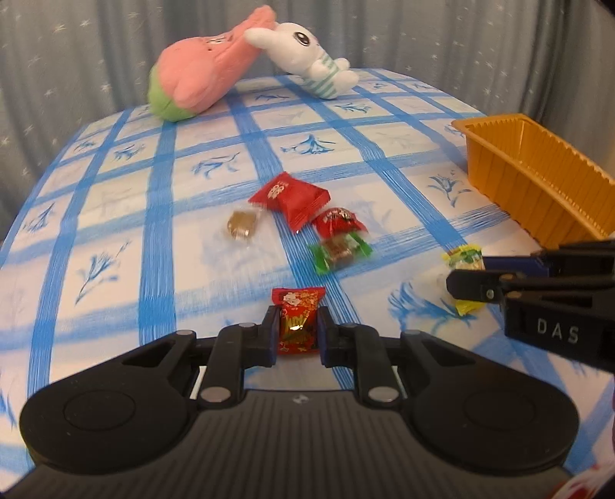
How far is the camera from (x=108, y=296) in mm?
181

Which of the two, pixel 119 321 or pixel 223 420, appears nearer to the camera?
pixel 223 420

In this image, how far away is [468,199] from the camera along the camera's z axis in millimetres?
255

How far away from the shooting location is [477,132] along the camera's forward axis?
0.25 meters

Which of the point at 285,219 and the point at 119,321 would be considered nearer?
the point at 119,321

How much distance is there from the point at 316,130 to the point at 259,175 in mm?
121

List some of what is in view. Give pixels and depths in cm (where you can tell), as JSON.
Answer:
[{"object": "green-wrapped candy", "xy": [340, 251], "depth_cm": 19.3}, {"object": "small red candy", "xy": [340, 222], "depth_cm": 21.1}, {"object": "red-and-gold candy", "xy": [297, 322], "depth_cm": 14.1}, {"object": "clear-wrapped brown candy", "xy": [241, 225]}, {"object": "large red packet", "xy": [292, 199], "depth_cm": 21.9}]

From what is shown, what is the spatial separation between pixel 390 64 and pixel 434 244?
723 mm

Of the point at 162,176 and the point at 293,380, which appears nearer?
the point at 293,380

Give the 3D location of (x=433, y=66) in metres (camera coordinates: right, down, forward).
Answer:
(0.408, -0.540, 0.685)

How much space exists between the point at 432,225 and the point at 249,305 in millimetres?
164

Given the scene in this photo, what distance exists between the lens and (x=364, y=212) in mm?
240

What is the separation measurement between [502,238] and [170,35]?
730 mm

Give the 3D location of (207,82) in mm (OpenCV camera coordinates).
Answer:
(-127, -220, 335)

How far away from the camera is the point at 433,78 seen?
0.72 metres

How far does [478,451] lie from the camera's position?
1.40 inches

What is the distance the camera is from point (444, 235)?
0.725ft

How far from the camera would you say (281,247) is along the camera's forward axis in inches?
8.43
